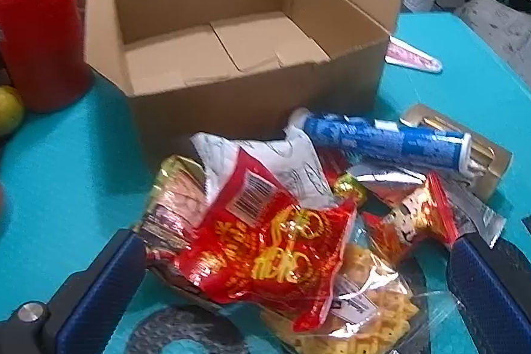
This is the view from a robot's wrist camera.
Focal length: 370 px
1. Toward the blue tube: must the yellow-green fruit seen at column 0, row 112 shift left or right in the frame?
(A) right (B) left
A
2. If the yellow-green fruit seen at column 0, row 112 were pushed to the cardboard box seen at column 217, row 34, would it move closer to the viewer or farther from the viewer?
(A) farther (B) closer
A
3. Is the yellow-green fruit seen at column 0, row 112 positioned on the right or on the left of the cardboard box seen at column 217, row 34, as seen in the image?
(A) right (B) left
B
4. For the large red snack bag seen at column 260, row 248, the stationary target, which direction must the yellow-green fruit seen at column 0, row 112 be moved horizontally in the image?
(A) right (B) left
A
